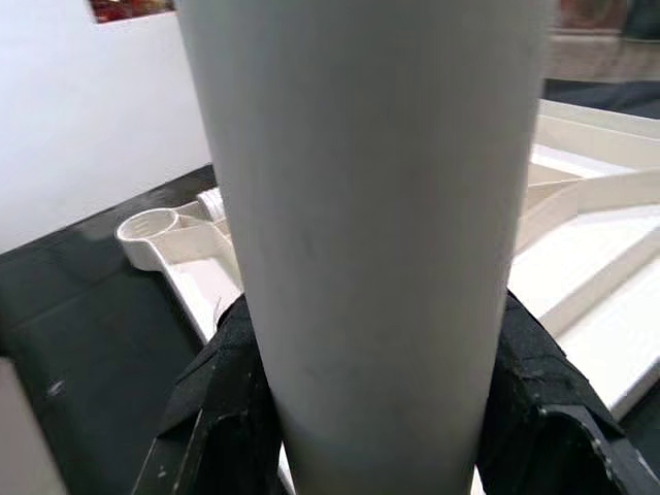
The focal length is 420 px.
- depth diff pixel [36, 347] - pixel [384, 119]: 29.1 centimetres.
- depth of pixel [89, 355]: 31.6 centimetres.
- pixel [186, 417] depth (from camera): 5.9 centimetres.
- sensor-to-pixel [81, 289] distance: 39.0 centimetres.
